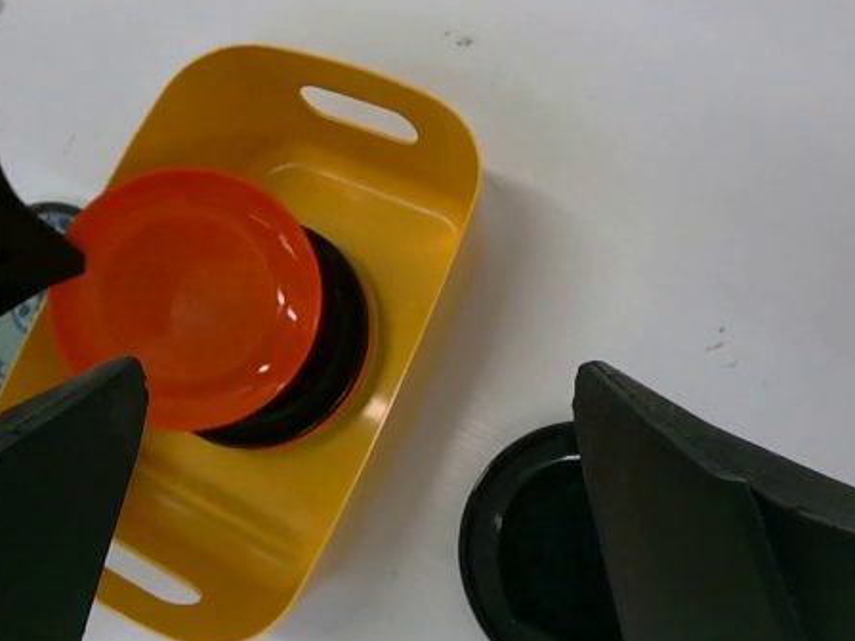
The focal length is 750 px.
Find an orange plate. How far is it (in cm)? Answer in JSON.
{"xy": [201, 283], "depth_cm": 41.9}
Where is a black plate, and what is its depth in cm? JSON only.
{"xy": [535, 580], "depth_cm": 43.1}
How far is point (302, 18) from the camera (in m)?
0.581
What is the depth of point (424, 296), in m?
0.497
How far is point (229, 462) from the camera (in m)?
0.496
